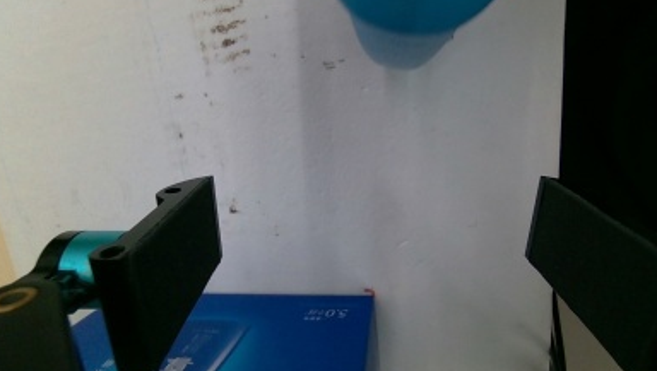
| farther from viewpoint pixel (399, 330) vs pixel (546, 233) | pixel (399, 330) |
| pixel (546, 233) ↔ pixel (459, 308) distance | 23 centimetres |
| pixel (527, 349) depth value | 31 centimetres |
